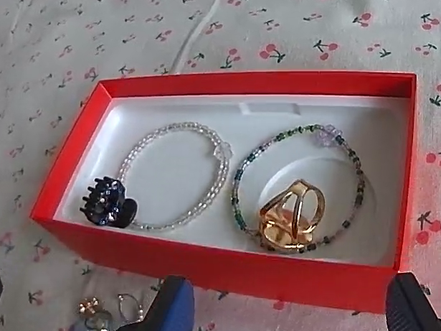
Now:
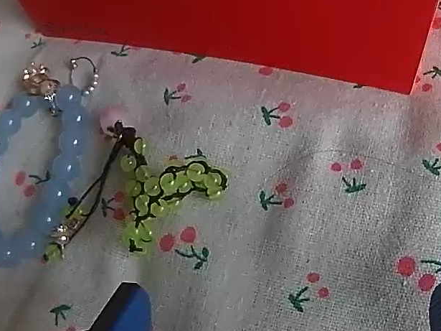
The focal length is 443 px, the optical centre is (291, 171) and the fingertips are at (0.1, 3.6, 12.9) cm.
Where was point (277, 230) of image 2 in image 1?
out of view
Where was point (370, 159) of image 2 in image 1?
out of view
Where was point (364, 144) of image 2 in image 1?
out of view
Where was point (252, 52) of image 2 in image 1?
[265, 296]
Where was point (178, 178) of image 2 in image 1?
out of view
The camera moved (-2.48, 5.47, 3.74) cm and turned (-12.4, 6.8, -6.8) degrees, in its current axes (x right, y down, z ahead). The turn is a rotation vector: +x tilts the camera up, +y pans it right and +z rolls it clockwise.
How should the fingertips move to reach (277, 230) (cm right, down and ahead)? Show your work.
Match in image 1: out of view, so can't triangulate
Depth: about 13.9 cm
Right of the camera = (x - centre x) * depth / focal length = (277 - 291) * 13.9 / 443 = -0.4 cm
Down from the camera = (y - centre y) * depth / focal length = (230 - 171) * 13.9 / 443 = 1.9 cm
Offset = (right, down, depth) - fingertips = (-0.4, 1.9, 13.9) - (0.1, 3.6, 12.9) = (-0.5, -1.7, 1.0) cm
Is that point where the fingertips would close? maybe
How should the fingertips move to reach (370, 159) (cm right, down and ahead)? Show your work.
Match in image 1: out of view, so can't triangulate
Depth: about 14.6 cm
Right of the camera = (x - centre x) * depth / focal length = (370 - 291) * 14.6 / 443 = 2.6 cm
Down from the camera = (y - centre y) * depth / focal length = (159 - 171) * 14.6 / 443 = -0.4 cm
Offset = (right, down, depth) - fingertips = (2.6, -0.4, 14.6) - (0.1, 3.6, 12.9) = (2.5, -4.0, 1.7) cm
Is that point where the fingertips would close? no
